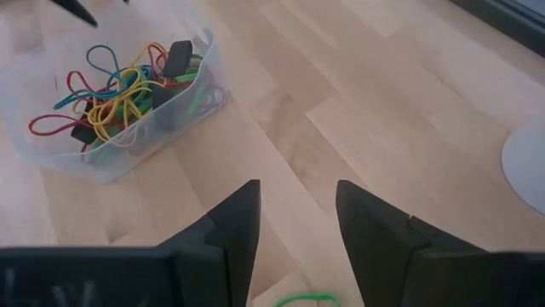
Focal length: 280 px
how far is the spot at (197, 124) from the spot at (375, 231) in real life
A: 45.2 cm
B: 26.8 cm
B: 26.8 cm
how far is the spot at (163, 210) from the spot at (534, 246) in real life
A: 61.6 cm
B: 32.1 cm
B: 32.1 cm
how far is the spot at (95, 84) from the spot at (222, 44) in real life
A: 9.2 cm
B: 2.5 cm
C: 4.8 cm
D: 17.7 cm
D: 17.7 cm
